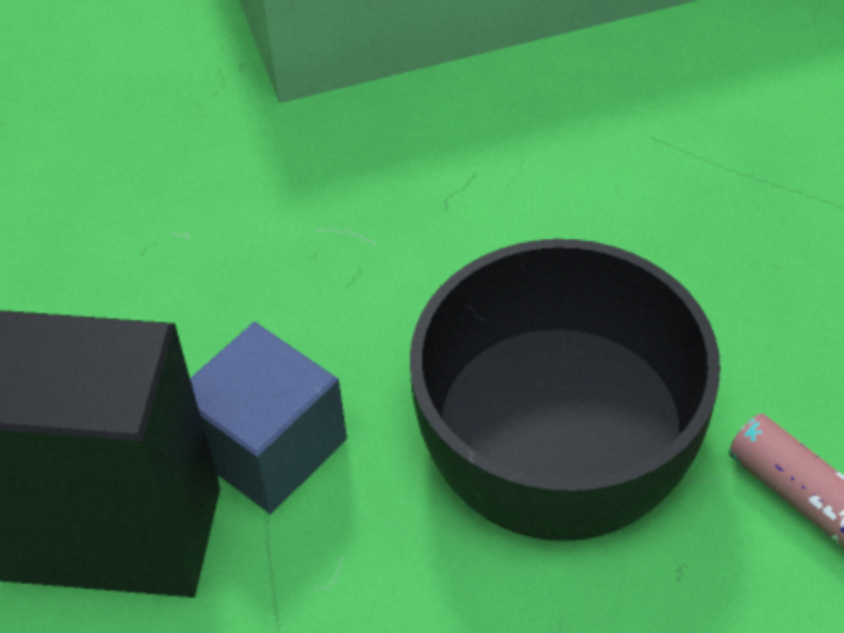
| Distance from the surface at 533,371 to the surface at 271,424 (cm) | 5.8 centimetres |
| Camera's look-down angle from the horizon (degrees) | 52° |
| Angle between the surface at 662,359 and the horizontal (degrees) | 74° |
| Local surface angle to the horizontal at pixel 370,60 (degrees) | 90° |
